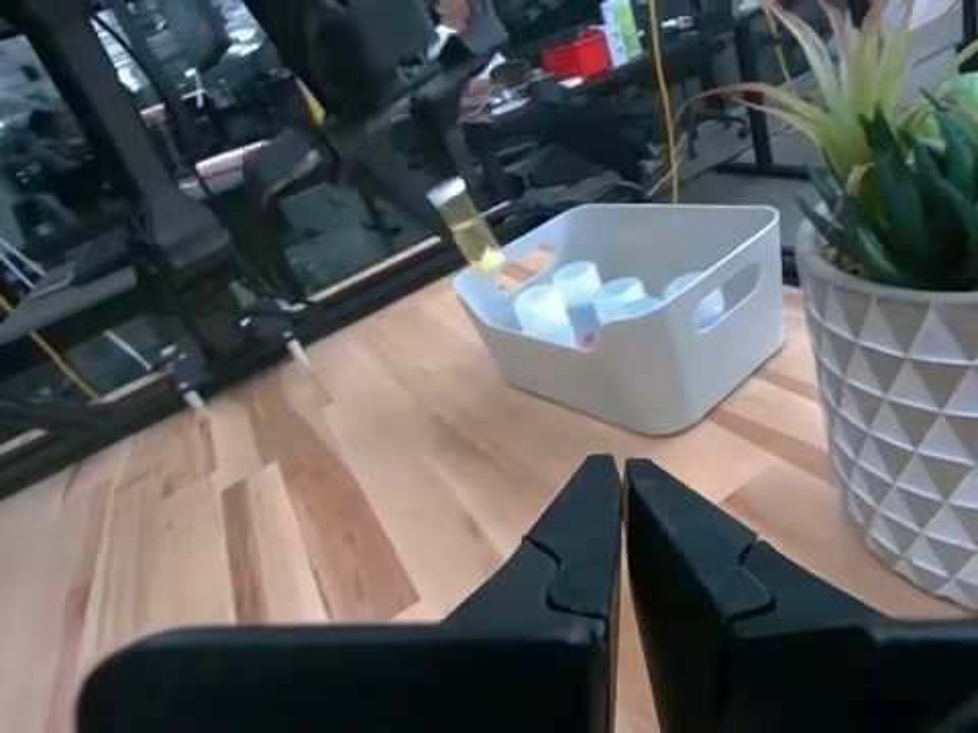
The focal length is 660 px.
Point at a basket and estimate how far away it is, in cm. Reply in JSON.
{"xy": [661, 324], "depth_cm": 34.1}
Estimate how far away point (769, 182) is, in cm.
344.7
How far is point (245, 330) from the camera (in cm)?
68.6
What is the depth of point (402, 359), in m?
0.592
